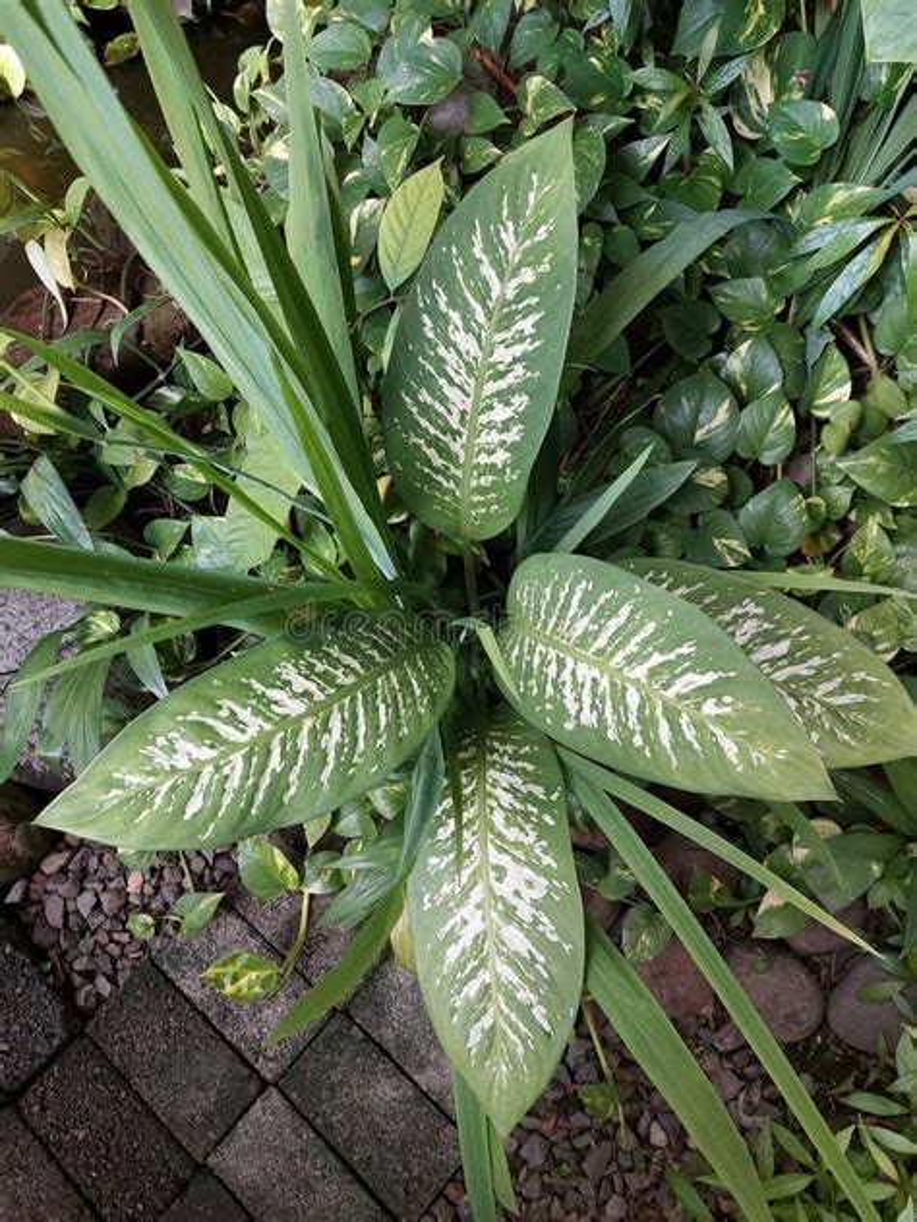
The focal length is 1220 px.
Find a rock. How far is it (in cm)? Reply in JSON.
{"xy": [778, 989], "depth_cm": 102.3}
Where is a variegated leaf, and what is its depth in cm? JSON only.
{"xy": [266, 741], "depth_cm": 72.3}
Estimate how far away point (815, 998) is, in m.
1.02
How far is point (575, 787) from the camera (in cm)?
87.8
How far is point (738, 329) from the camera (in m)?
0.99
